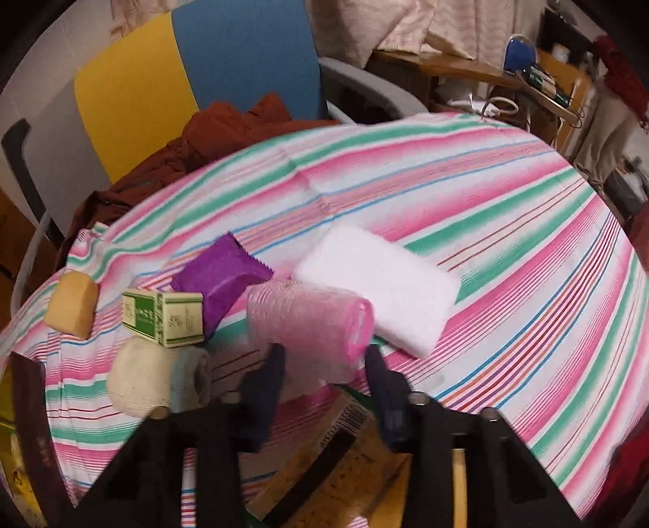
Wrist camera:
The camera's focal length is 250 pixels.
- can see the green box: yes
- purple packet pixel: (223, 280)
- the spot at (515, 324) depth from viewpoint (centimeters): 14.2
